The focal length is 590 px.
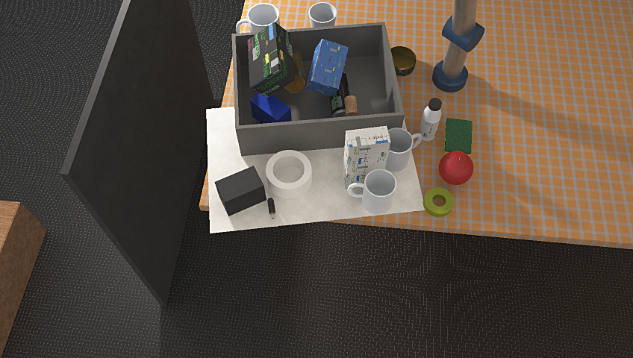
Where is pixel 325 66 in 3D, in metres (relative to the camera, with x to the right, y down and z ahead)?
(0.021, -0.277, 1.439)

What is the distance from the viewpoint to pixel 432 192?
55.13 inches

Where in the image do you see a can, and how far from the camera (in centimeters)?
(403, 60), 158.4 centimeters

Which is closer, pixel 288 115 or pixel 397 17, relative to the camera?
pixel 288 115

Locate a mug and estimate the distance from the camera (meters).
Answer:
(401, 145), 1.466 meters

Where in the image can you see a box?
(270, 60)

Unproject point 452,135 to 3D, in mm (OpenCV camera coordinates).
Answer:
(341, -109, 1471)

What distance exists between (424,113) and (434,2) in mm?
490

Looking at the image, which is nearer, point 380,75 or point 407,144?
point 407,144

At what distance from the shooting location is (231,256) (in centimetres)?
224.2

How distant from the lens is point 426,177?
1444 mm

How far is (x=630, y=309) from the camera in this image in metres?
2.132

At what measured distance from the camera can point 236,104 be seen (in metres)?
1.407

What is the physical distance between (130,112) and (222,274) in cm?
80.1

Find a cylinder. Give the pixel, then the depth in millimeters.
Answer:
[351, 106], 1452 millimeters

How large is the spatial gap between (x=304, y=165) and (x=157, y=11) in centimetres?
77.2

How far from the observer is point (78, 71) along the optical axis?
269.6 centimetres

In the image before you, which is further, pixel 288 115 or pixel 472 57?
pixel 472 57

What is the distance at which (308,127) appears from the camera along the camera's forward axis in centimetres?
139.6

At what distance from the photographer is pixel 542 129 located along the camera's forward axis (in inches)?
59.58

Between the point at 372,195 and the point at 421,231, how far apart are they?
1025mm
